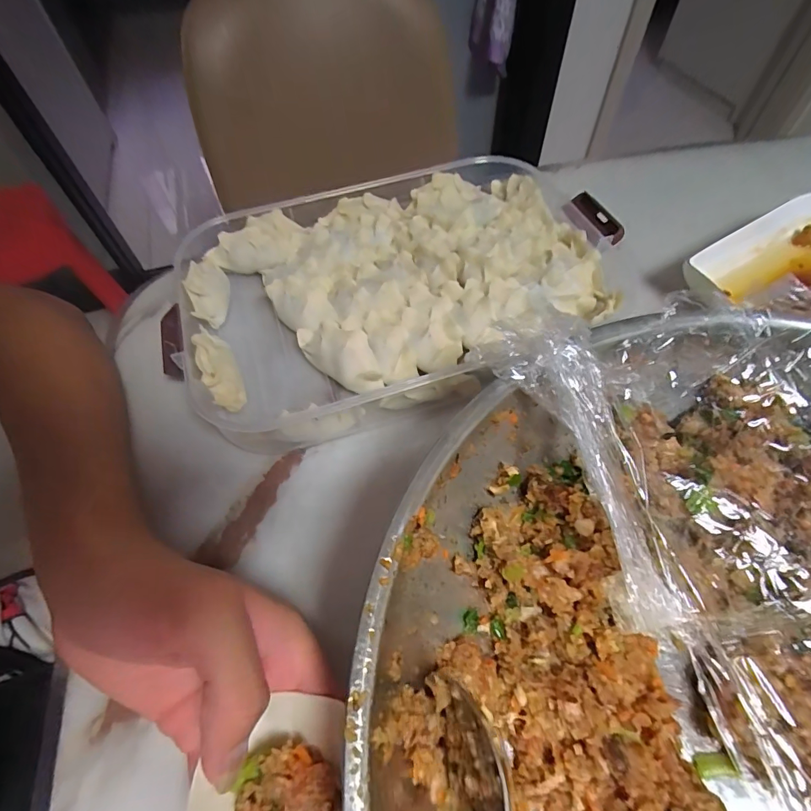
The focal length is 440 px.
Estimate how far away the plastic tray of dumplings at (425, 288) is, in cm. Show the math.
Edges: (184, 347), (600, 254)
Real size ≈ 32.7 cm
Size in the image = sqrt((600 - 184)^2 + (347 - 254)^2) = 426 px
Distance from the camera = focal length * real size / size in the image = 440 * 32.7 / 426 = 33.8 cm
